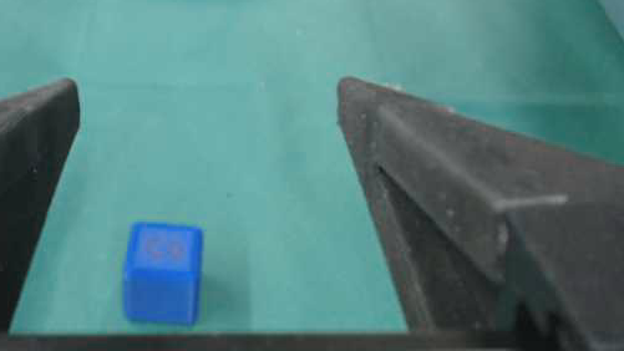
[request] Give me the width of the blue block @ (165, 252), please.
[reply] 3.8 cm
